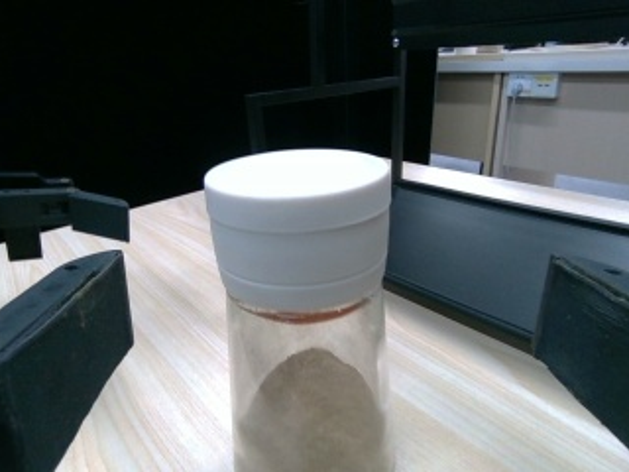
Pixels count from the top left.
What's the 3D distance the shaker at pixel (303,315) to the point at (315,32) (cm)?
Looks like 33.0 cm.
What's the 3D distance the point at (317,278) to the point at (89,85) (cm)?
Looks like 129.2 cm.
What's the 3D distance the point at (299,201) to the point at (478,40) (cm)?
Looks like 36.0 cm.
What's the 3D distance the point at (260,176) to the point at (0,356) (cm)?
Looks like 8.6 cm.
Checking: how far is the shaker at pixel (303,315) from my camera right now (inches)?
That's 5.0 in.
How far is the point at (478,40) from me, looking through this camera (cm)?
The depth is 39.3 cm.
